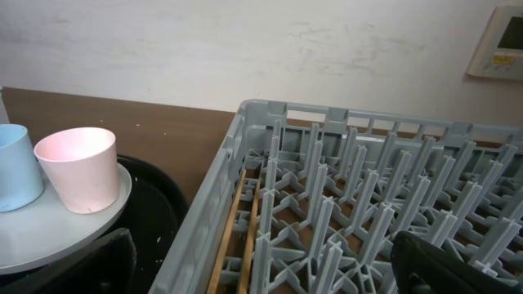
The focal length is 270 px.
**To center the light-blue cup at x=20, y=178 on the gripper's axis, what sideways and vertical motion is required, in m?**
left by 0.278 m, down by 0.089 m

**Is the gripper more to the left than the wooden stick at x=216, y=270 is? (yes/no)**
no

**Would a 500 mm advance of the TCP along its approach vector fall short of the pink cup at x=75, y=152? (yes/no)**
no

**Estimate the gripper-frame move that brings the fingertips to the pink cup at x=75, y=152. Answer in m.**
left by 0.225 m, down by 0.069 m, forward by 0.215 m

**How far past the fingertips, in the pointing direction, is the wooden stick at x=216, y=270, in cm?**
roughly 10.5 cm

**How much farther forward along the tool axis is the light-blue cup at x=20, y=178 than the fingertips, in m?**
roughly 0.188 m

